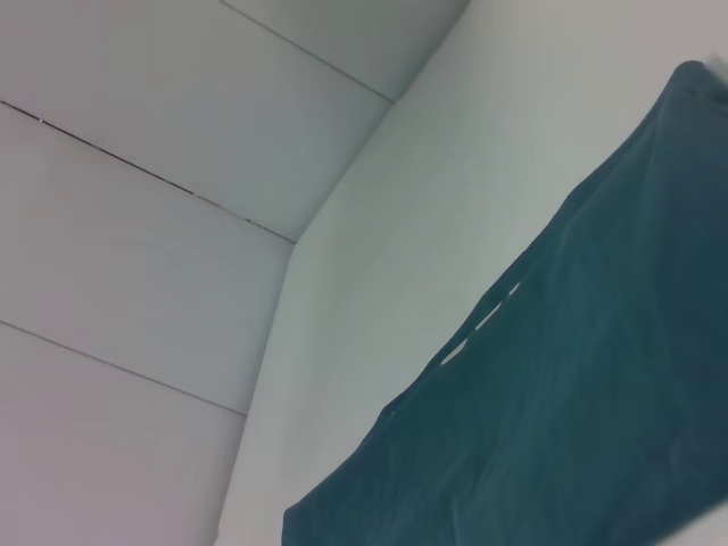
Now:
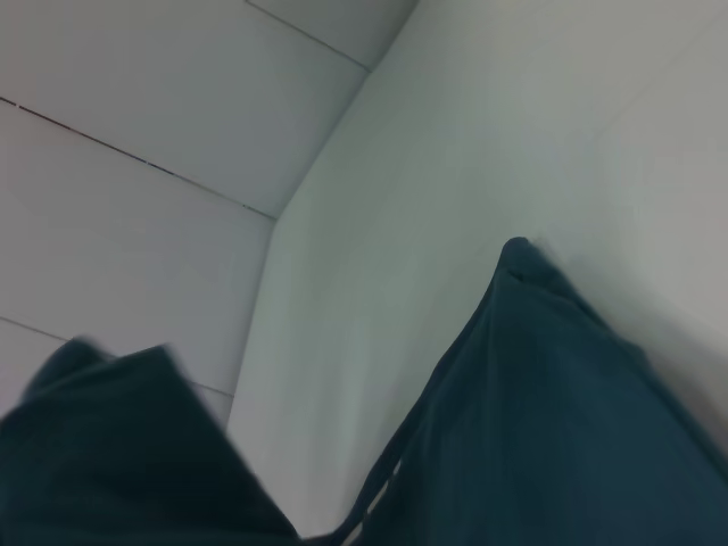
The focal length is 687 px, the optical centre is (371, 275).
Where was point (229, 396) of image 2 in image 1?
[242, 415]
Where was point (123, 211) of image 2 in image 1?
[145, 228]
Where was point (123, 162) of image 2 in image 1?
[147, 181]
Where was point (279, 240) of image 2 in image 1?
[295, 262]
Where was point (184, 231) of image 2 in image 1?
[203, 250]
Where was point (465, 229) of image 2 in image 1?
[482, 268]
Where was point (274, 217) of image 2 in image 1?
[293, 240]
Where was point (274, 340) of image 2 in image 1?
[288, 362]
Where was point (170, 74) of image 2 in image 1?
[196, 99]
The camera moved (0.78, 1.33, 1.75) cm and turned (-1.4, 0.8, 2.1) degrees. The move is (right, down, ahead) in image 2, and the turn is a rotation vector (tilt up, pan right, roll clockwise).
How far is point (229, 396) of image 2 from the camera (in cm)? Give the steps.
Match in image 1: (242, 415)
Lens distortion: small
Without the rotation = (242, 415) rotated by (1.4, -0.8, -2.1) degrees = (238, 403)
Disparity in x = 238 − 229 = 9 px, too small to triangulate
Depth by eye ≈ 107.9 cm
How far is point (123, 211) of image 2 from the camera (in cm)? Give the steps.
Match in image 1: (145, 228)
Lens distortion: small
Without the rotation = (145, 228) rotated by (1.4, -0.8, -2.1) degrees = (132, 219)
Disparity in x = 132 − 123 = 9 px, too small to triangulate
Depth by eye ≈ 113.9 cm
